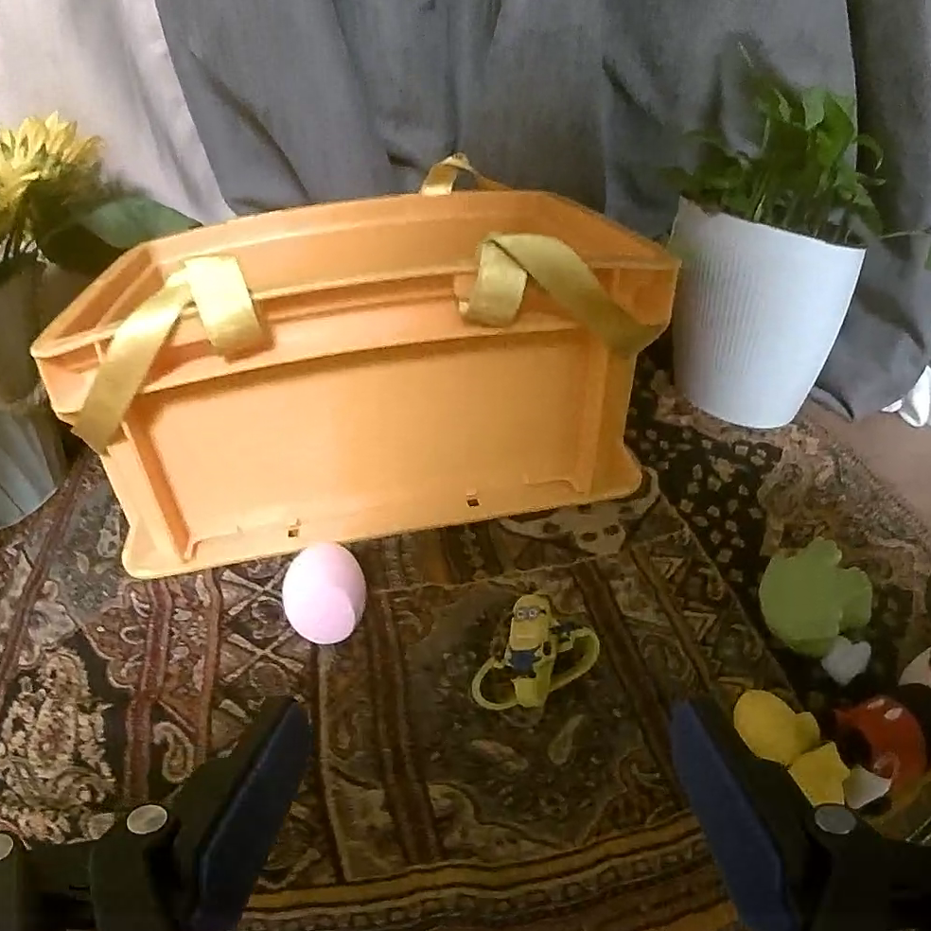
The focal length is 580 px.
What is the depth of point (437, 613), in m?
0.27
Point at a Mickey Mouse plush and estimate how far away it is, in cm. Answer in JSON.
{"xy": [914, 722], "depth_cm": 17.6}
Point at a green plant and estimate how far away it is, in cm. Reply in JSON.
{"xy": [794, 179], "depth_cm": 28.3}
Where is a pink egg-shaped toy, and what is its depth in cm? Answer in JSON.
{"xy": [324, 606], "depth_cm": 24.0}
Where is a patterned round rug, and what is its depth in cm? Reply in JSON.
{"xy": [498, 854], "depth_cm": 18.8}
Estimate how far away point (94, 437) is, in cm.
21.4
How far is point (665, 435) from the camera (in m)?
0.38
